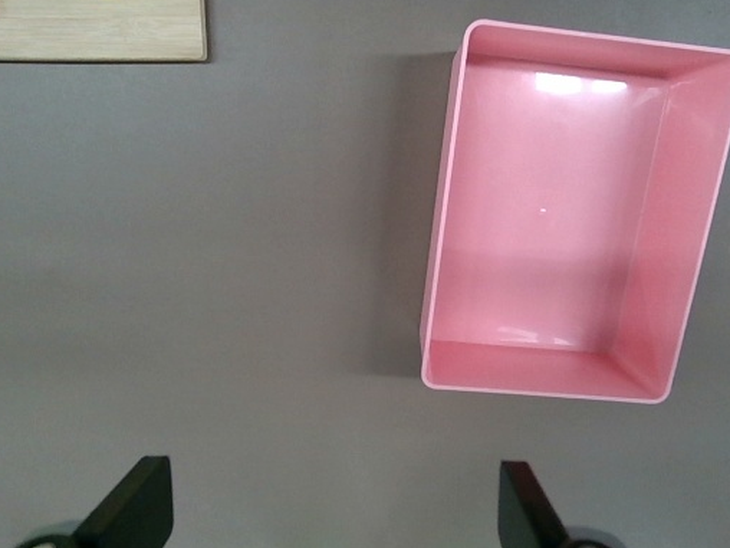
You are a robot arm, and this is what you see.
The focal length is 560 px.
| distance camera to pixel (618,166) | 56.3 centimeters |
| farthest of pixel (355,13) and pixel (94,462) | pixel (94,462) |
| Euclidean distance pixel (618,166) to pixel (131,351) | 55.0 centimeters |
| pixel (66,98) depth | 53.8 centimeters |
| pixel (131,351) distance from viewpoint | 60.5 centimeters |
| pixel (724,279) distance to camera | 59.6 centimeters |
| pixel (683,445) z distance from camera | 64.6 centimeters |
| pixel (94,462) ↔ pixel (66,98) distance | 39.7 centimeters |
